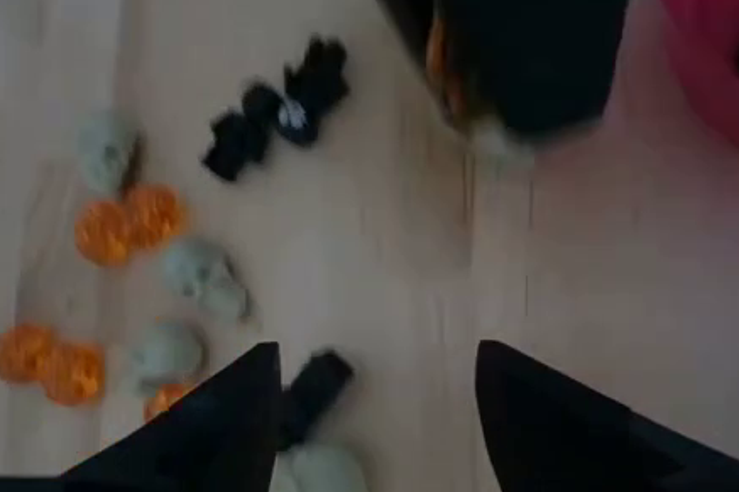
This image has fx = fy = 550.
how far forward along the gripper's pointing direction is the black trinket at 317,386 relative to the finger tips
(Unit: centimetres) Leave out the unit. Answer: 3.7
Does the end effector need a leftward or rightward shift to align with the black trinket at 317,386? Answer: left
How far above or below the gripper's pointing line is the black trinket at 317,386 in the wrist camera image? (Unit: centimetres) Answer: 2.9 down
